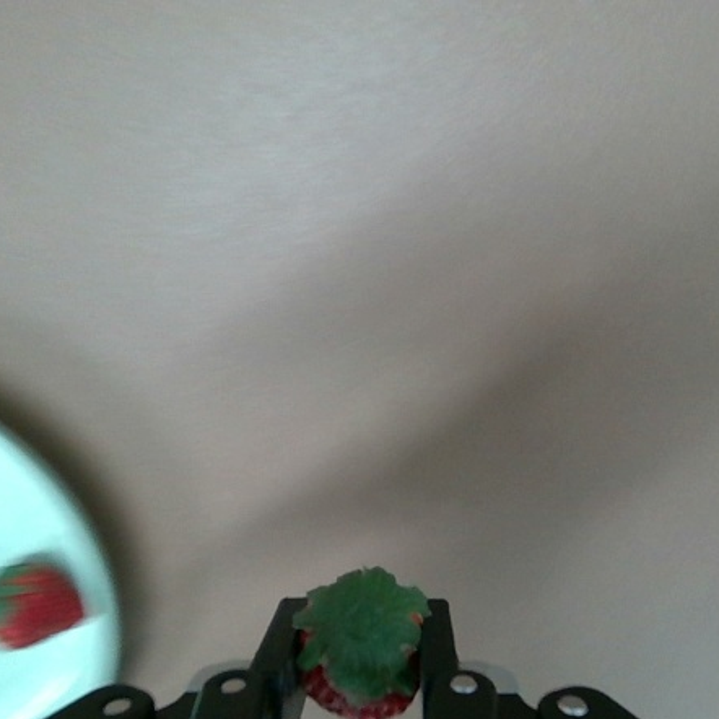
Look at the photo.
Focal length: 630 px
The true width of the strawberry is 3 cm.
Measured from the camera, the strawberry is 13 cm away.
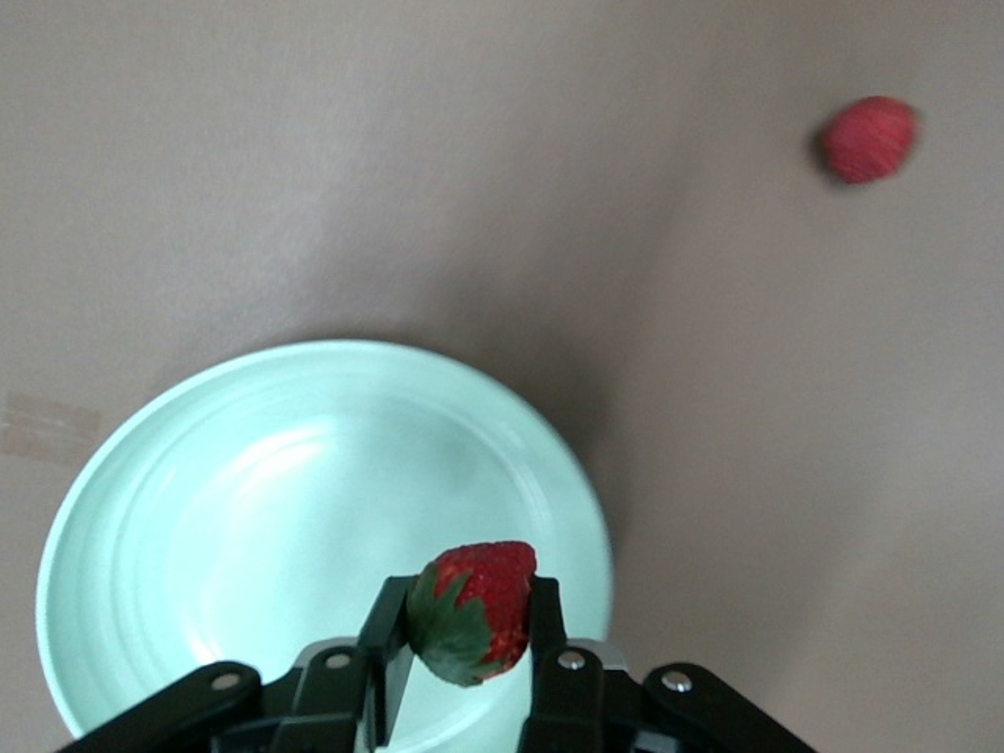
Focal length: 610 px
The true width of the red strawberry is 3 cm.
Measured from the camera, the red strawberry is 14 cm away.
